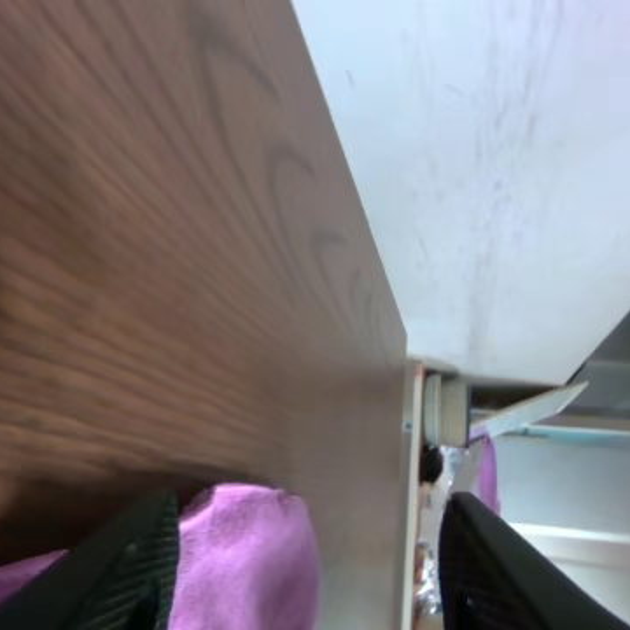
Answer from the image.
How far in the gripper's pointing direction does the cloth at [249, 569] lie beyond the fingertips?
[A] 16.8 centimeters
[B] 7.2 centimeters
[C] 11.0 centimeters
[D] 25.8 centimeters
[C] 11.0 centimeters
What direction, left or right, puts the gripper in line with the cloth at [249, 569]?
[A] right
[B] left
[B] left
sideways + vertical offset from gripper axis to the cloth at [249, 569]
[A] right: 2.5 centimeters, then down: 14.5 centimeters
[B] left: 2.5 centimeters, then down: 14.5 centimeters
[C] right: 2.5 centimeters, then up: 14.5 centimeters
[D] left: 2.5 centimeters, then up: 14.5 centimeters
[B] left: 2.5 centimeters, then down: 14.5 centimeters
